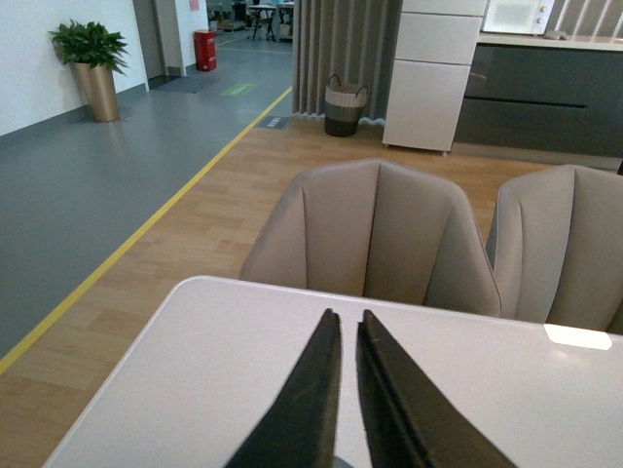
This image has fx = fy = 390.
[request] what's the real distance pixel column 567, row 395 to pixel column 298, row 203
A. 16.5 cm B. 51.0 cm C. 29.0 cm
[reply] B
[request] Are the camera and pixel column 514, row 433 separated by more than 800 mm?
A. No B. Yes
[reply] A
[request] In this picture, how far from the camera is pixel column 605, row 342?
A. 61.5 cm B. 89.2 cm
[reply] A
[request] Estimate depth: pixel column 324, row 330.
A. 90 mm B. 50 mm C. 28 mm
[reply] A
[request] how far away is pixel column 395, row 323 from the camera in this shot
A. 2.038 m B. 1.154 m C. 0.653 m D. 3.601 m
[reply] C
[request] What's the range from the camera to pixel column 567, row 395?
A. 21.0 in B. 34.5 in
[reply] A
